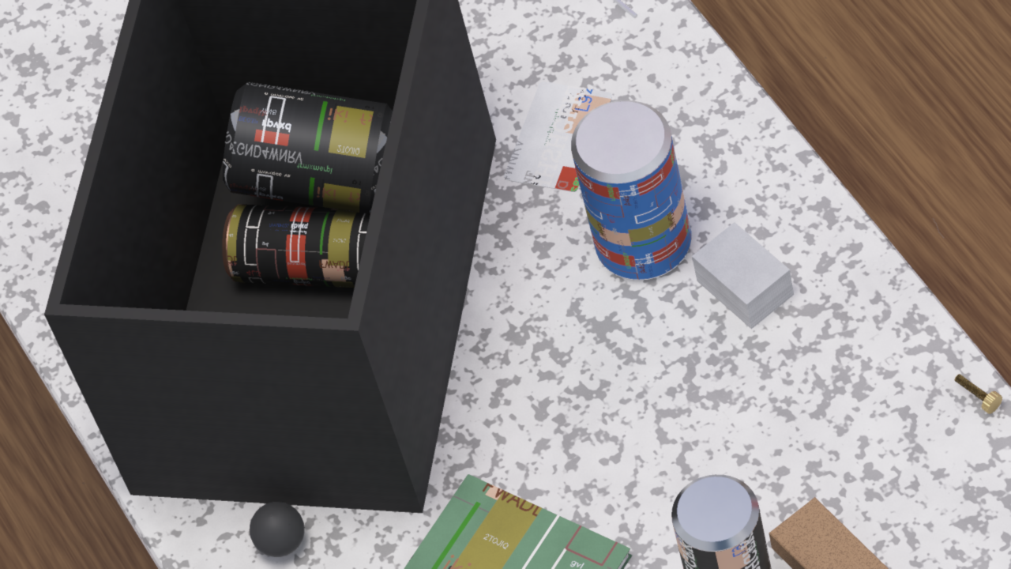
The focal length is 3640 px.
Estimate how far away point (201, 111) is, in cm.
250.0
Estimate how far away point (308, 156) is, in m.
2.403
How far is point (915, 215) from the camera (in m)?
3.277
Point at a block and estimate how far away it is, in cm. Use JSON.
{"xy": [742, 275], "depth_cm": 239.9}
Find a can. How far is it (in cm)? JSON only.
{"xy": [632, 189], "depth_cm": 235.5}
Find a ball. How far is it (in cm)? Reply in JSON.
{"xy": [276, 529], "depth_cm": 234.4}
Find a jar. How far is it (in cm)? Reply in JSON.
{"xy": [305, 147], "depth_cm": 240.2}
